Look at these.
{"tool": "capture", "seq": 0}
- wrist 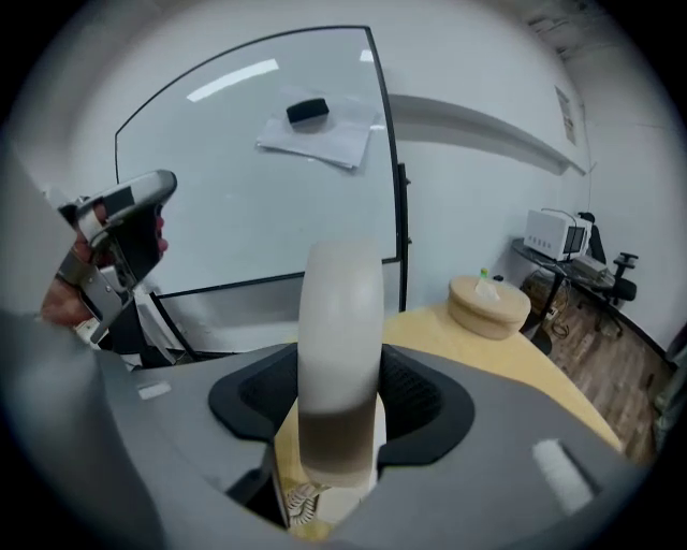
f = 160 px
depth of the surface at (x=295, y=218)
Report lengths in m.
Depth: 0.477 metres.
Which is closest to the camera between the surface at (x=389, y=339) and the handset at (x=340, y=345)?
The handset at (x=340, y=345) is closer to the camera.
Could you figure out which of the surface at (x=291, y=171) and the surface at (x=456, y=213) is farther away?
The surface at (x=456, y=213) is farther.
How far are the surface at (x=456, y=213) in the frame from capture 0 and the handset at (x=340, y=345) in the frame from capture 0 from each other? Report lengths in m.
I'd say 1.063 metres.
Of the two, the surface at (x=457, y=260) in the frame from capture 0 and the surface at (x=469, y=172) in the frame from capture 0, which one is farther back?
the surface at (x=457, y=260) in the frame from capture 0
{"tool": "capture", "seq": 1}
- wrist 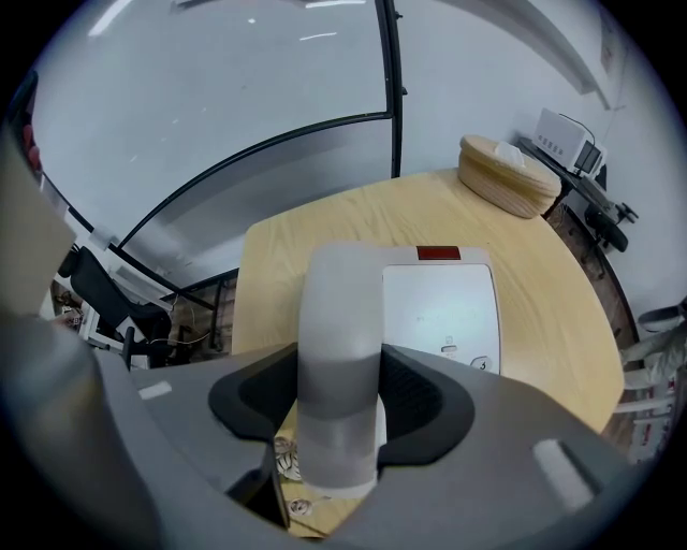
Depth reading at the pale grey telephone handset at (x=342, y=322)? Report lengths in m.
Around 0.085 metres.
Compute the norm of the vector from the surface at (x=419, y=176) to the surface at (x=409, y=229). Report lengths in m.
About 0.159 metres.
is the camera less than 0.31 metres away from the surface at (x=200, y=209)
No.
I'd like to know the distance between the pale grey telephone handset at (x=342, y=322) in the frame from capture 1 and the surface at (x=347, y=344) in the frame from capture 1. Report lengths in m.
Just about 0.012 metres.
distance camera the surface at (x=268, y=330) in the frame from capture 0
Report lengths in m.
0.891 metres, roughly.
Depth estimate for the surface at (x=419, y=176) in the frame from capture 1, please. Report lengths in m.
About 0.299 metres.
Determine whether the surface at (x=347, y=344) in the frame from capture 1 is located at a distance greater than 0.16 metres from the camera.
No.
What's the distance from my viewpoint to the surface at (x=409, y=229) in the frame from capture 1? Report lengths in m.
Estimated at 0.243 metres.
